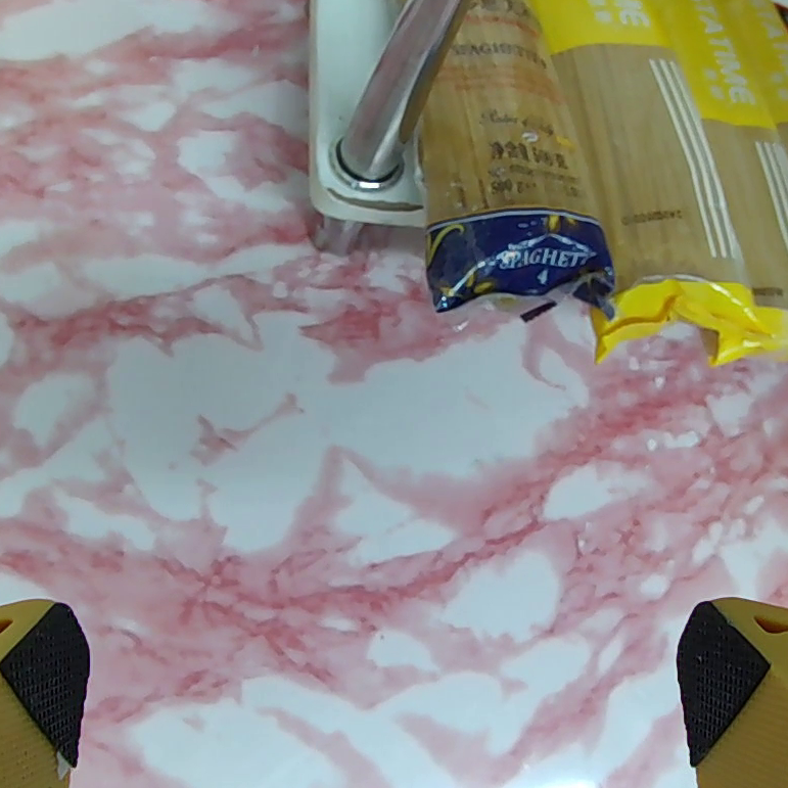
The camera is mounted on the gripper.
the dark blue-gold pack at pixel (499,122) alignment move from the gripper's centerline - 5.9 centimetres to the right and 3.2 centimetres up
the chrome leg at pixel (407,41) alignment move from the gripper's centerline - 2.1 centimetres to the right and 6.5 centimetres up
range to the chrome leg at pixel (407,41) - 20.4 centimetres
